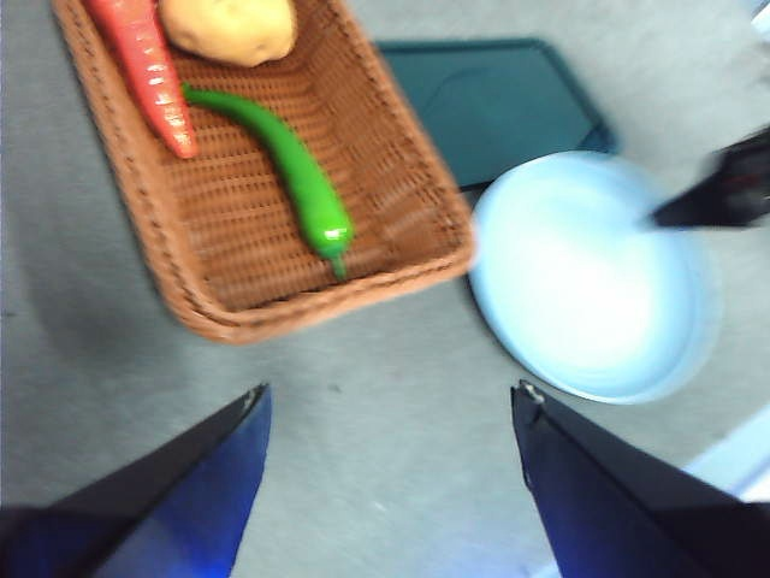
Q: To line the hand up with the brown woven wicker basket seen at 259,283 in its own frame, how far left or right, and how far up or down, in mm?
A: The in-plane displacement from the gripper axis to the brown woven wicker basket seen at 259,283 amounts to 85mm left and 44mm down.
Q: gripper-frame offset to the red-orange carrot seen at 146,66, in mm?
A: In the tool frame, the offset from the fingertips to the red-orange carrot seen at 146,66 is 150mm left, 81mm up and 251mm forward.
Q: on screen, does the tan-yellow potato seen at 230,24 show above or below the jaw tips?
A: The tan-yellow potato seen at 230,24 appears above the jaw tips in the image.
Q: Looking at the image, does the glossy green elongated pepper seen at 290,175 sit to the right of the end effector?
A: no
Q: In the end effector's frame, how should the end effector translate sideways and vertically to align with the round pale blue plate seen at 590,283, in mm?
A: The alignment correction needed for the round pale blue plate seen at 590,283 in the gripper's own frame is 163mm right and 85mm down.
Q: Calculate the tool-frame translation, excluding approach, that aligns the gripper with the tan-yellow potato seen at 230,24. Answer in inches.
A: In the tool frame, pointing the fingers straight at the tan-yellow potato seen at 230,24 calls for a shift of 4.3in left and 4.3in up.
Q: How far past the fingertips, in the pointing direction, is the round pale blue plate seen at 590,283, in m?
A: It's 0.327m.
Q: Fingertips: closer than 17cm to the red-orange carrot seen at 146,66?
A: no
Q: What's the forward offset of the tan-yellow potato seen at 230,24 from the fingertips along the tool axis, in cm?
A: The tan-yellow potato seen at 230,24: 29.9cm.
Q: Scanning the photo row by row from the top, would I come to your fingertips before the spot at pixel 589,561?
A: Yes.
